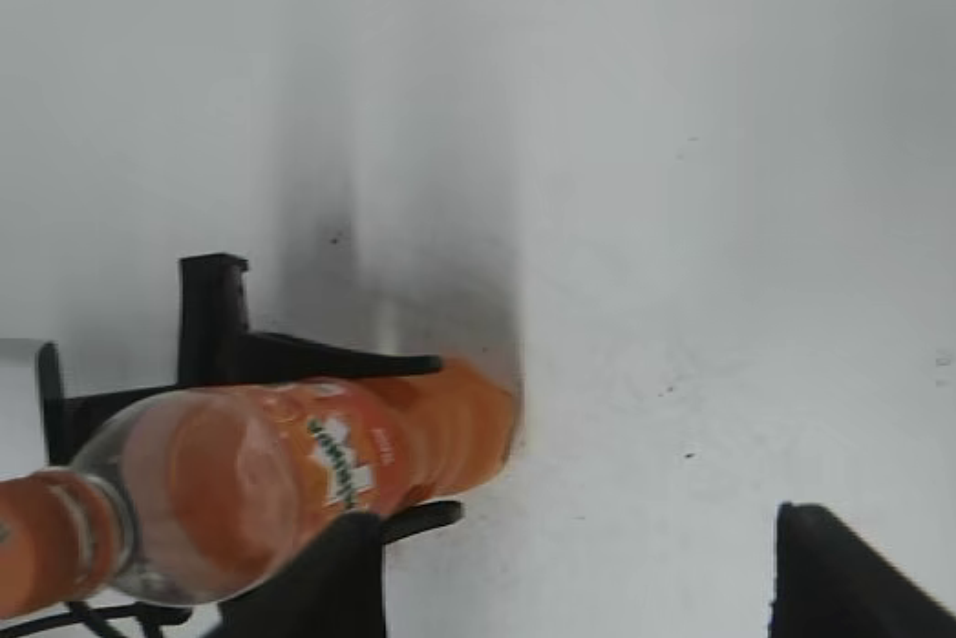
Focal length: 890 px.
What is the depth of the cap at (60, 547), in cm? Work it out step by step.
Physical size ~ 2.8 cm
Endpoints: (60, 472), (60, 600)
Size in the image = 600 - 472 = 128 px
Depth = focal length * physical size / size in the image = 890 * 2.8 / 128 = 19.5 cm
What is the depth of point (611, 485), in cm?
39.6
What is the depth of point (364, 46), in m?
0.415
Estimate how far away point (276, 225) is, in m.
0.435
